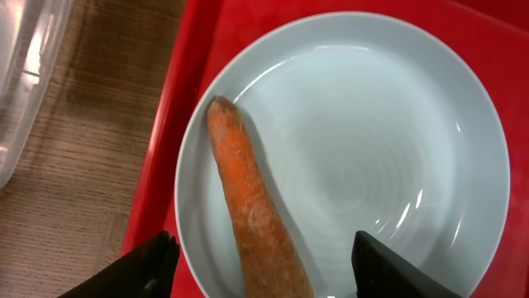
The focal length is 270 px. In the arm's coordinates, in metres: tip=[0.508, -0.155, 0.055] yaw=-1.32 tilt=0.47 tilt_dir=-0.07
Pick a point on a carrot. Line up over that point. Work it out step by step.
Carrot: pixel (274, 274)
Going straight down, the gripper lands at: (250, 217)
Gap right in the image ≈ 0.012 m
Gap up in the image ≈ -0.027 m
Image right, in the arm's axes = (cos(yaw), sin(yaw)) = (cos(-1.32), sin(-1.32)) = (0.248, -0.969)
Image up, in the arm's axes = (-sin(yaw), cos(yaw)) = (0.969, 0.248)
Move = gap right × image right + gap up × image up = 0.012 × (0.248, -0.969) + (-0.027) × (0.969, 0.248) = (-0.023, -0.018) m
New position = tip + move = (0.508, -0.155) + (-0.023, -0.018) = (0.485, -0.173) m
Length of the move = √((-0.023)² + (-0.018)²) = 0.029 m
Already lined up (within 0.02 m)? 0.029 ≥ 0.02, so no
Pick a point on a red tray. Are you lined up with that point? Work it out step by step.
Red tray: pixel (482, 26)
Going straight down, the gripper lands at: (250, 217)
Gap right in the image ≈ 0.153 m
Gap up in the image ≈ 0.115 m
Image right, in the arm's axes = (cos(yaw), sin(yaw)) = (cos(-1.32), sin(-1.32)) = (0.248, -0.969)
Image up, in the arm's axes = (-sin(yaw), cos(yaw)) = (0.969, 0.248)
Move = gap right × image right + gap up × image up = 0.153 × (0.248, -0.969) + 0.115 × (0.969, 0.248) = (0.149, -0.120) m
New position = tip + move = (0.508, -0.155) + (0.149, -0.120) = (0.657, -0.275) m
Length of the move = √(0.149² + (-0.120)²) = 0.191 m
Lined up (within 0.02 m)? 0.191 ≥ 0.02, so no
